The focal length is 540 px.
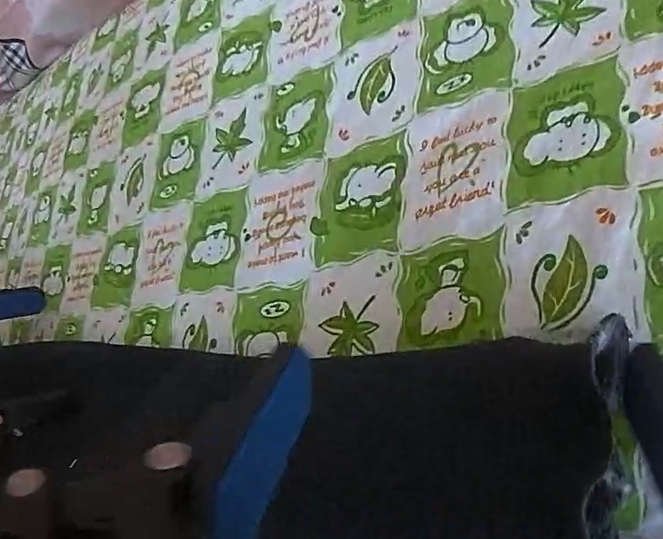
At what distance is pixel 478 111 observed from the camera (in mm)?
169

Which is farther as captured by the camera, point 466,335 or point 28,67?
point 28,67

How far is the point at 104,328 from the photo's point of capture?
0.275 m

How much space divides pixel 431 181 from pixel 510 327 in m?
0.059

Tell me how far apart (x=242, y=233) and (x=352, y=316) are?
0.073m

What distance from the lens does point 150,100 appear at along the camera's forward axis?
0.967 feet

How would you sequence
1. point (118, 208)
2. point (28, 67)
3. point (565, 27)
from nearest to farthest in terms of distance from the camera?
1. point (565, 27)
2. point (118, 208)
3. point (28, 67)

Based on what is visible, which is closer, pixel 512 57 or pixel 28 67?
pixel 512 57

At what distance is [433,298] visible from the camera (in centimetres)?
16.5

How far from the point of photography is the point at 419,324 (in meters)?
0.165

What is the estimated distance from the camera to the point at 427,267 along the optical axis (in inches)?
6.66

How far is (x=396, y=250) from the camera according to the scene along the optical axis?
0.179 metres

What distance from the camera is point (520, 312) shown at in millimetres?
142

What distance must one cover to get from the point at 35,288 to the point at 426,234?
27.2 centimetres

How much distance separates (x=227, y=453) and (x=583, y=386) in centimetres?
7.1

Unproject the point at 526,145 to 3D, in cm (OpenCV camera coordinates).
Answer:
(6.0, -3.8, 15.4)

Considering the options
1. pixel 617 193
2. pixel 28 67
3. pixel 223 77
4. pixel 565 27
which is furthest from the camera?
pixel 28 67

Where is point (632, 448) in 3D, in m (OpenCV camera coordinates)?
(0.069, 0.045, 0.108)

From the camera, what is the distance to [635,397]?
9.1cm

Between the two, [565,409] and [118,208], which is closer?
[565,409]

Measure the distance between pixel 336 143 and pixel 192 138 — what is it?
95 mm

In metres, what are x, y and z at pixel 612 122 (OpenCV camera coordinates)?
(0.081, -0.043, 0.136)

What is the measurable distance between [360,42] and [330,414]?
0.151 meters
